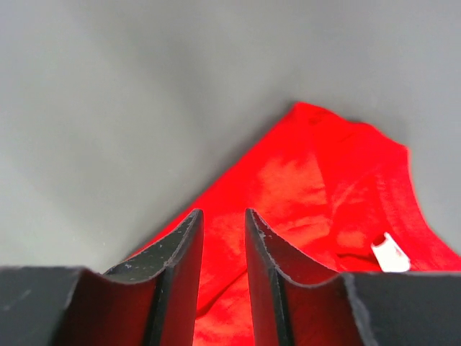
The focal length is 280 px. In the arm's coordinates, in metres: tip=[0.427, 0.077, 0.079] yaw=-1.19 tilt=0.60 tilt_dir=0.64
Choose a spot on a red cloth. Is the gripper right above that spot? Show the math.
Red cloth: pixel (327, 180)
Going straight down, the gripper lands at: (238, 180)
Error right in the picture ≈ 0.062 m
Error up in the picture ≈ 0.003 m
Picture right, in the arm's axes = (cos(yaw), sin(yaw)) = (cos(-1.19), sin(-1.19)) = (0.372, -0.928)
Picture up, in the arm's axes = (-sin(yaw), cos(yaw)) = (0.928, 0.372)
Move = error right × picture right + error up × picture up = 0.062 × (0.372, -0.928) + 0.003 × (0.928, 0.372) = (0.026, -0.056) m
Target = tip + move = (0.427, 0.077) + (0.026, -0.056) = (0.453, 0.021) m
Length of the move = √(0.026² + (-0.056)²) = 0.062 m
Lined up (within 0.02 m)? 0.062 ≥ 0.02, so no
